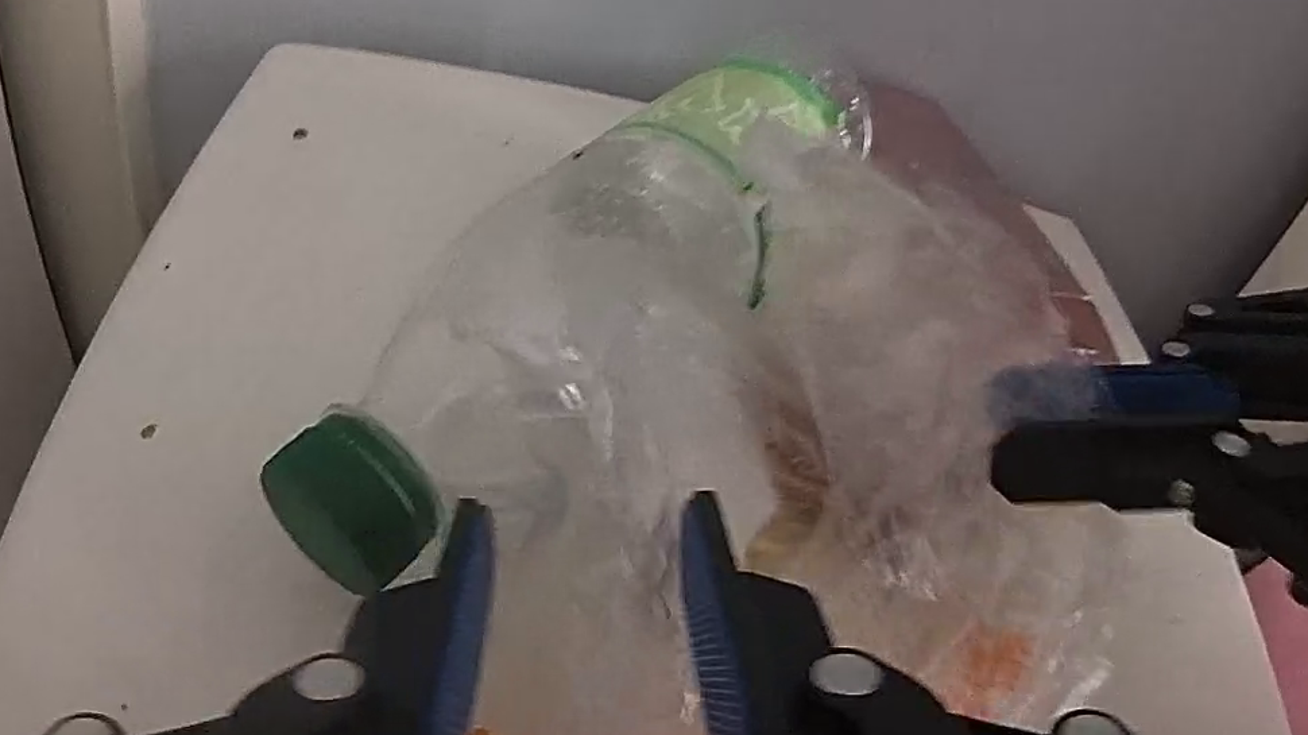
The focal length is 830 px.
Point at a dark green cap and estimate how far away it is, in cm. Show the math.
Pixel: (348, 487)
Opposite edges: (292, 439), (412, 559)
Size in pixels = √((412 - 292)² + (559 - 439)²) = 170 px
Real size ≈ 2.8 cm
Depth = focal length · real size / size in pixels = 830 · 2.8 / 170 = 13.7 cm
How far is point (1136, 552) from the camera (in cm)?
20.5
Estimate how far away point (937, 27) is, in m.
0.29
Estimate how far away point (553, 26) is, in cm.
30.1
